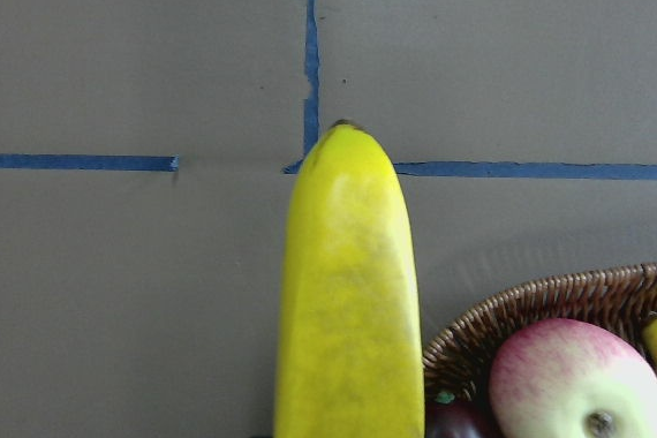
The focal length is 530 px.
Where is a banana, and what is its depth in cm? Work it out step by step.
Pixel: (349, 400)
Opposite edges: (282, 289), (416, 289)
Apparent span = 416 - 282 = 134 px
True span: about 3.5 cm
Distance = focal length * true span / apparent span = 530 * 3.5 / 134 = 13.8 cm
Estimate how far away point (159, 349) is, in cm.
35.0
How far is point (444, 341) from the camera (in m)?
0.29
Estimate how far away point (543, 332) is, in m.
0.28
